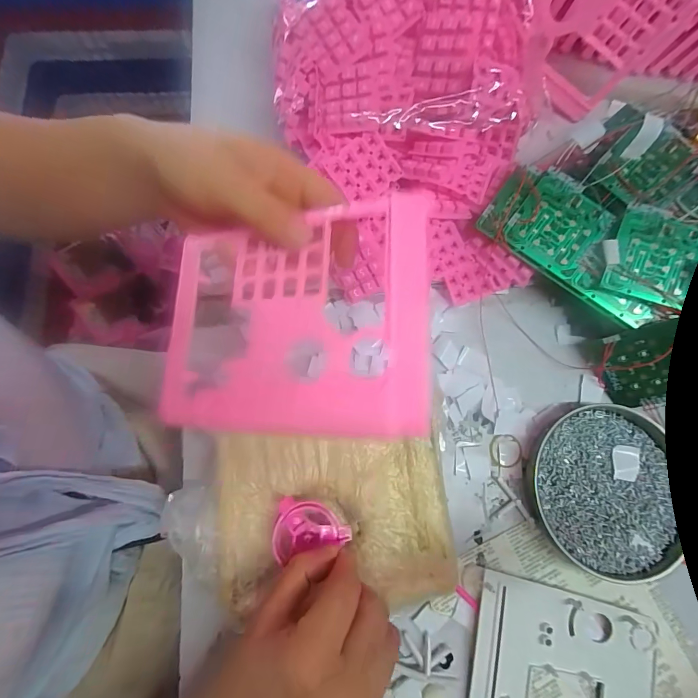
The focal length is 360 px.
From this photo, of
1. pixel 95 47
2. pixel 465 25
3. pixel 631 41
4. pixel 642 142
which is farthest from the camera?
pixel 95 47

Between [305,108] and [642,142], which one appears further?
[305,108]

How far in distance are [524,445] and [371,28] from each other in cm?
38.9

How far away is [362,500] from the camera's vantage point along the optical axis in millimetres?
285

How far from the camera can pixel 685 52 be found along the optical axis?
380mm

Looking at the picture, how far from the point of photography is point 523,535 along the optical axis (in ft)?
1.02

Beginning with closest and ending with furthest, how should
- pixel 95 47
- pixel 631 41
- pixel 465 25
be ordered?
pixel 465 25 → pixel 631 41 → pixel 95 47

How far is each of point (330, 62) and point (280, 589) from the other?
1.324 ft

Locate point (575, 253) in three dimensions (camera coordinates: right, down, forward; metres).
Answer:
(0.197, -0.083, 0.315)

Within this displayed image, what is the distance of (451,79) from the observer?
12.63 inches

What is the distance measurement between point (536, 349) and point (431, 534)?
0.20 meters

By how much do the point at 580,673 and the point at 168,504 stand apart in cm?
34.5

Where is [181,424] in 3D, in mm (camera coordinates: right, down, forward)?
(-103, 46, 222)

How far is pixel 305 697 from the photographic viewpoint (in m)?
0.17

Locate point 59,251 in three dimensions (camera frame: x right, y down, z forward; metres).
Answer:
(-0.715, -0.241, 0.889)

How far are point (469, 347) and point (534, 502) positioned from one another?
5.69 inches

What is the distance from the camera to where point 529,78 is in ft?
1.14

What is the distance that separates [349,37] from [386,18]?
1.57 inches

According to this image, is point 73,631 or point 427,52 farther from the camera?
point 427,52

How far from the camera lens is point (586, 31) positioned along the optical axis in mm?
353

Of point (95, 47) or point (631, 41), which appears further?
point (95, 47)

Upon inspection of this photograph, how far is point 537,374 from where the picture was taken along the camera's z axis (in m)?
0.35

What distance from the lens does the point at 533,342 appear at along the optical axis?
357 millimetres
